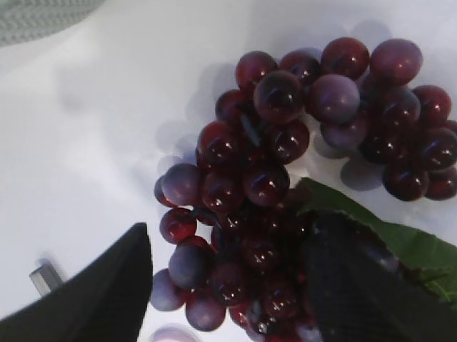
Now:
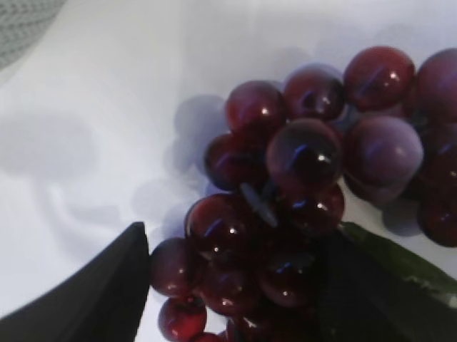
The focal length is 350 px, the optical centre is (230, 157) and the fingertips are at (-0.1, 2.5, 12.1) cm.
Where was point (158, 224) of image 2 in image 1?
[176, 153]
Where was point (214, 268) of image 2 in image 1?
[211, 178]
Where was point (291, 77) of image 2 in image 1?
[286, 54]
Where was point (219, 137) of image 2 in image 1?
[229, 91]
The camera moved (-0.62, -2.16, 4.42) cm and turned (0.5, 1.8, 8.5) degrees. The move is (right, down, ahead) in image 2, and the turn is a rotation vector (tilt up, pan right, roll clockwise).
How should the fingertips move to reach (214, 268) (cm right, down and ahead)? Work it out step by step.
In image 1: (211, 178)
Lens distortion: small
Corrected for the turn = (211, 178) rotated by (-0.5, -1.8, -8.5) degrees = (204, 185)
Disparity in y = 185 - 268 = -83 px
Pixels from centre = 185 - 157 = 28 px
Depth = (focal length * move down - pixels from centre * move ahead) / disparity = (350 * (-2.16) - 28 * 4.42) / (-83) = (-756 - 123.76) / (-83) = -879.76 / (-83) = 10.6 cm
Right of the camera = (x - centre x) * depth / focal length = (214 - 230) * 10.6 / 350 = -0.5 cm
Down from the camera = (y - centre y) * depth / focal length = (268 - 157) * 10.6 / 350 = 3.4 cm
From the fingertips = (right, down, depth) - fingertips = (-0.5, 3.4, 10.6) - (-0.1, 2.5, 12.1) = (-0.4, 0.9, -1.5) cm
If I closed now, would that point be between the fingertips? yes
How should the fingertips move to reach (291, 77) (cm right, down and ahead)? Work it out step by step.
In image 1: (286, 54)
Lens distortion: small
Corrected for the turn = (286, 54) rotated by (-0.5, -1.8, -8.5) degrees = (259, 51)
Disparity in x = 259 - 291 = -32 px
Pixels from centre = 259 - 230 = 29 px
Depth = (focal length * move right - pixels from centre * move ahead) / disparity = (350 * (-0.62) - 29 * 4.42) / (-32) = (-217 - 128.18) / (-32) = -345.18 / (-32) = 10.8 cm
Right of the camera = (x - centre x) * depth / focal length = (291 - 230) * 10.8 / 350 = 1.9 cm
Down from the camera = (y - centre y) * depth / focal length = (77 - 157) * 10.8 / 350 = -2.5 cm
From the fingertips = (right, down, depth) - fingertips = (1.9, -2.5, 10.8) - (-0.1, 2.5, 12.1) = (2.0, -5.0, -1.3) cm
If I closed now, would that point be between the fingertips? no
